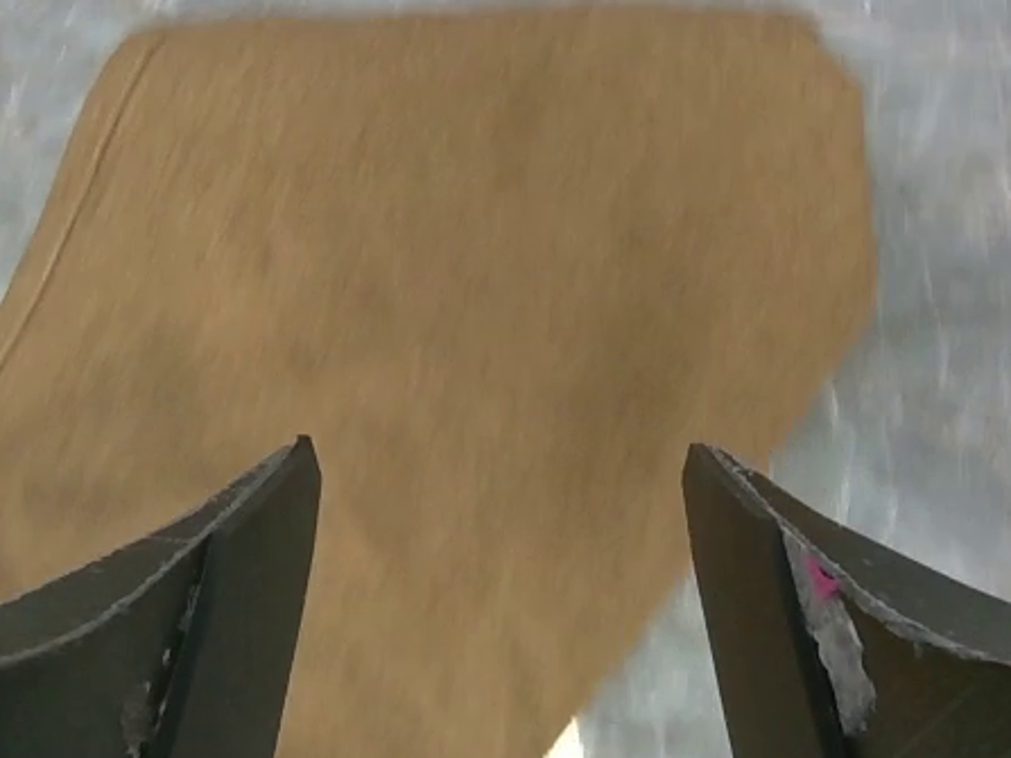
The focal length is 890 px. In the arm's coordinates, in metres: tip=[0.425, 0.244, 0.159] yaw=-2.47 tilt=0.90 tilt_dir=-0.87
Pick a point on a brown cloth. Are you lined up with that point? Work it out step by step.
Brown cloth: at (512, 254)
Going straight down, the gripper lands at: (522, 424)
Offset right in the picture ≈ -0.002 m
Offset up in the picture ≈ 0.055 m
Picture right, in the arm's axes = (cos(yaw), sin(yaw)) = (cos(-2.47), sin(-2.47)) = (-0.783, -0.622)
Picture up, in the arm's axes = (-sin(yaw), cos(yaw)) = (0.622, -0.783)
Move = offset right × picture right + offset up × picture up = -0.002 × (-0.783, -0.622) + 0.055 × (0.622, -0.783) = (0.036, -0.042) m
New position = tip + move = (0.425, 0.244) + (0.036, -0.042) = (0.461, 0.202) m
Distance to move = √(0.036² + (-0.042)²) = 0.055 m
Lined up (within 0.02 m)? 0.055 ≥ 0.02, so no
